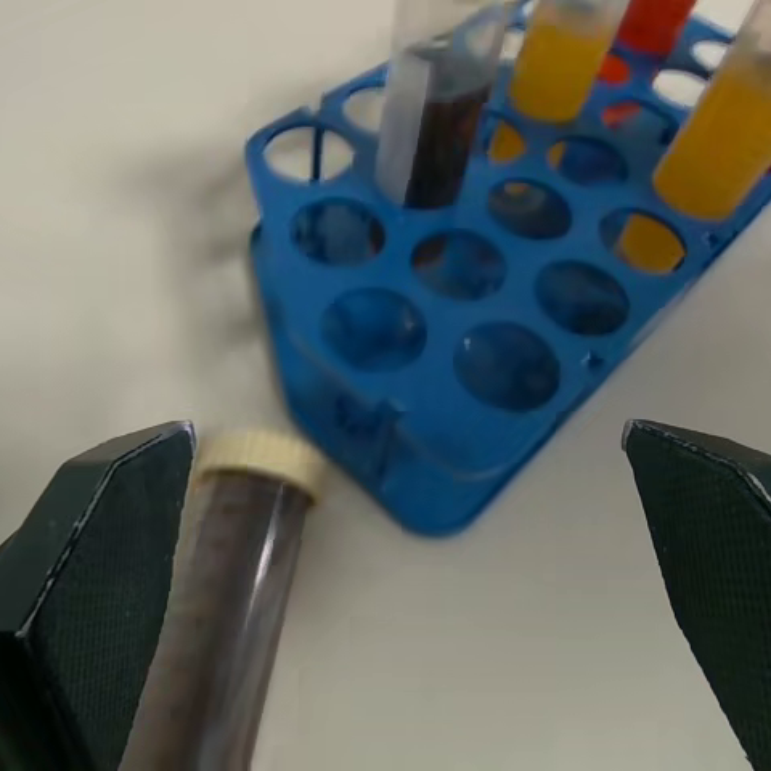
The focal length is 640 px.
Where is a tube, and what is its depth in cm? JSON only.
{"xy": [448, 40], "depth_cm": 14.6}
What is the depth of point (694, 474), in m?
0.083
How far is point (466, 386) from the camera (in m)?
0.160
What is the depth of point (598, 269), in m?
0.185
